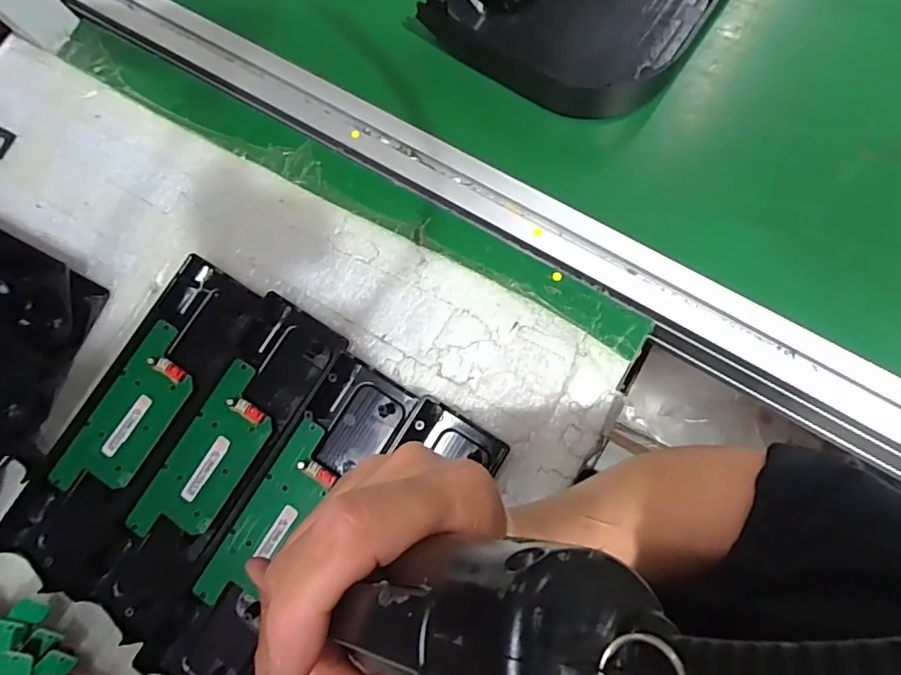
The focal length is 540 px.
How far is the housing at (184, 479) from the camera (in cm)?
38.4
